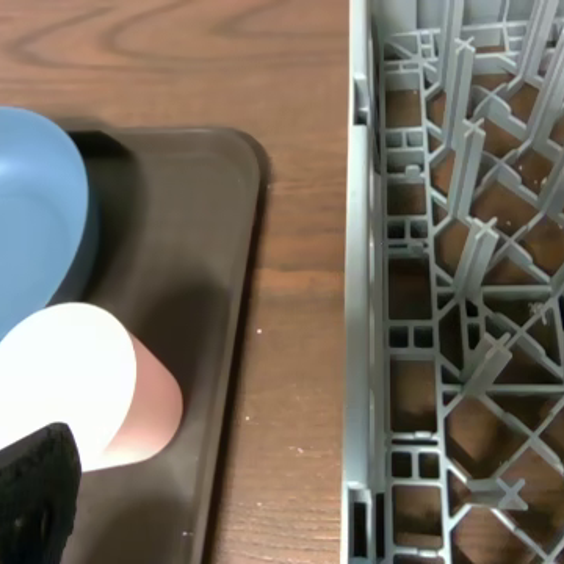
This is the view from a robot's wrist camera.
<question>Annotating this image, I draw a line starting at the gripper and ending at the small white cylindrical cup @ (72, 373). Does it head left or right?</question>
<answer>left</answer>
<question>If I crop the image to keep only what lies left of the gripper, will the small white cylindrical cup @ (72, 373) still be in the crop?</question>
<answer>yes</answer>
